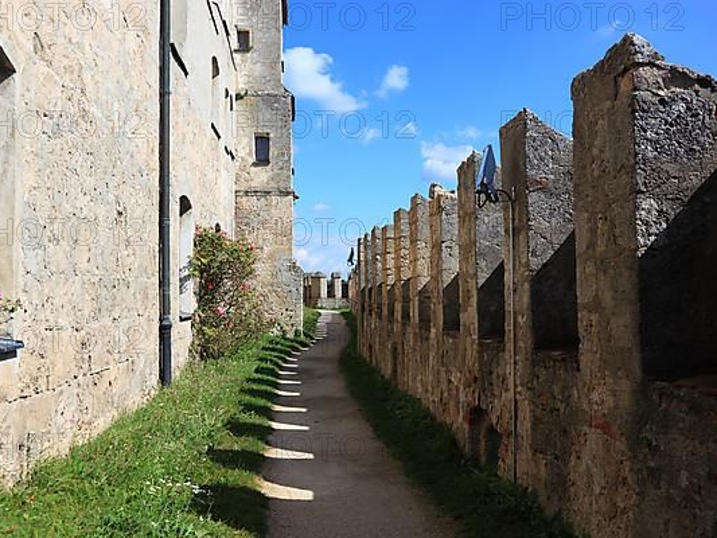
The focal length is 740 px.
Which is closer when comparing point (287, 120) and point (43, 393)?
point (43, 393)

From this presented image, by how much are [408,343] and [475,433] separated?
451 cm

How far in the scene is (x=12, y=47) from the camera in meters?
5.06

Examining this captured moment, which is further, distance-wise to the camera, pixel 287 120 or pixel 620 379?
pixel 287 120

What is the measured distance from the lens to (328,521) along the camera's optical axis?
6.00m

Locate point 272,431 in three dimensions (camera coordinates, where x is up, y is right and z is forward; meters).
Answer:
(-2.04, -1.09, 9.32)

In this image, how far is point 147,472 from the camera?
5.64 metres

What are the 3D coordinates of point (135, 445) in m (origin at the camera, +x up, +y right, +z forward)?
(-1.55, -1.95, 6.47)

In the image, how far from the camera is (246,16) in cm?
2490

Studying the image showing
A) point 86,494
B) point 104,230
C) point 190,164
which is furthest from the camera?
point 190,164

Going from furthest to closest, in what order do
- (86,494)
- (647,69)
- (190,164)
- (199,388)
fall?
(190,164) > (199,388) > (86,494) > (647,69)

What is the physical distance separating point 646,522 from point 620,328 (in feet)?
3.35

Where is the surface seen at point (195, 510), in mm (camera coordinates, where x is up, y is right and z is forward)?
(-1740, -1173, 5332)

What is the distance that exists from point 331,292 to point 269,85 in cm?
2127

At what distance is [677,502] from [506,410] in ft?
9.22

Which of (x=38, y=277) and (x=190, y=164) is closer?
(x=38, y=277)

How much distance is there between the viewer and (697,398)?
336cm

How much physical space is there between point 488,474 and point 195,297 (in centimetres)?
823

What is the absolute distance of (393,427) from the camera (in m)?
9.60

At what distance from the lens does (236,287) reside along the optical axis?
15.1m

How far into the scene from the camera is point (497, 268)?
7.40m

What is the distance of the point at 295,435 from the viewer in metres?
9.38

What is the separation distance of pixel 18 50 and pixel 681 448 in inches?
191
